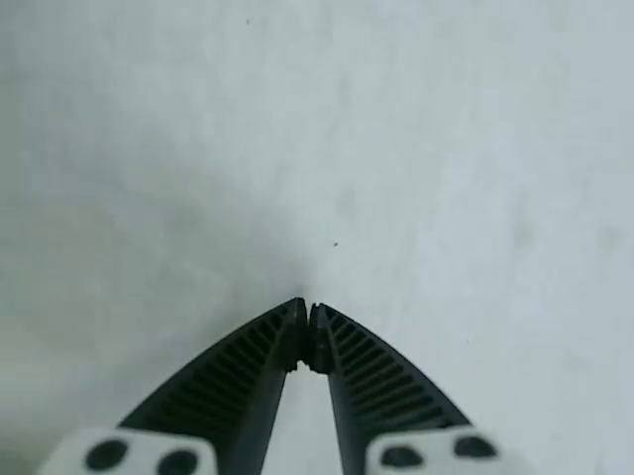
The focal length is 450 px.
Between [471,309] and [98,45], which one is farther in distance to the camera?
[471,309]

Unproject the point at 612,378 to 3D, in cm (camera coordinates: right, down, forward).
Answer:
(12.4, 6.1, 19.4)

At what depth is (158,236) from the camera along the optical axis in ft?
0.434

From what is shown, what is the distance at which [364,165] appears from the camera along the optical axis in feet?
0.491

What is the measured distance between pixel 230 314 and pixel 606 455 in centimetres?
18.2

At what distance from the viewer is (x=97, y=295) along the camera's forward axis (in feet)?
0.427

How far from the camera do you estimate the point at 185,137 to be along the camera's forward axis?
13.1 centimetres

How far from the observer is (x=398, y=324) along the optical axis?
161 mm

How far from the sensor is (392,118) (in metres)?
0.152

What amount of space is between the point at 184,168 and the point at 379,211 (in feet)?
0.212

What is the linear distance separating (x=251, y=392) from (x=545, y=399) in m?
0.143

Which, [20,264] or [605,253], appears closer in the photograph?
[20,264]

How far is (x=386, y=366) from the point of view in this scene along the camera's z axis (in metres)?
0.100

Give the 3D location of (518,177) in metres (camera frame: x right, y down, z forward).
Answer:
(0.072, -0.023, 0.169)

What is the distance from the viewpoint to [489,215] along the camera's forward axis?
0.168 metres

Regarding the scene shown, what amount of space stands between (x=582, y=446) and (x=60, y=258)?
215 mm

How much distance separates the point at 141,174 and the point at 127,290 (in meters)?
0.034

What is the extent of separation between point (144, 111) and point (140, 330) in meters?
0.064

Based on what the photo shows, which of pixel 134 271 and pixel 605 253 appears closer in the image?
pixel 134 271

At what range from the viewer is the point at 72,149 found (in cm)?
12.3

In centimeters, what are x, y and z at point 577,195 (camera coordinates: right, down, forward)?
(9.8, -1.7, 17.6)
